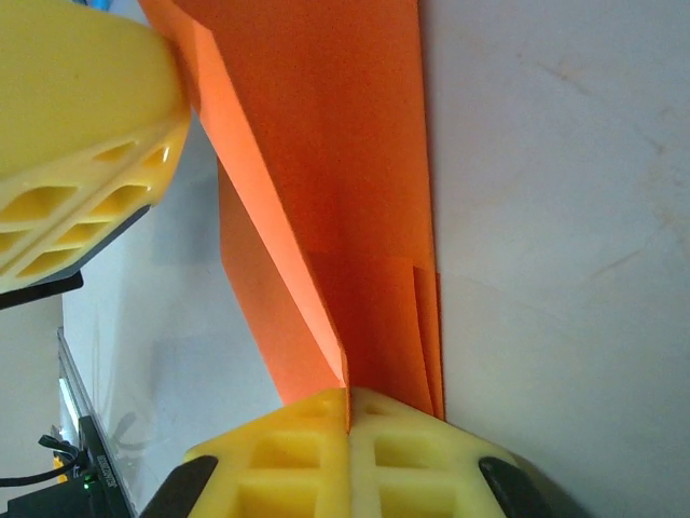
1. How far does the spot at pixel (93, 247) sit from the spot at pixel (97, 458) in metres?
About 0.348 m
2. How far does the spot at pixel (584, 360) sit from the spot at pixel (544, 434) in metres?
About 0.014 m
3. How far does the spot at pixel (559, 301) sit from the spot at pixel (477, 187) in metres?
About 0.023 m
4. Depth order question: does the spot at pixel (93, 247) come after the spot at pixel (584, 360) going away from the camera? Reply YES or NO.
YES
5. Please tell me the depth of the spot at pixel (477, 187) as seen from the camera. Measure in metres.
About 0.073 m
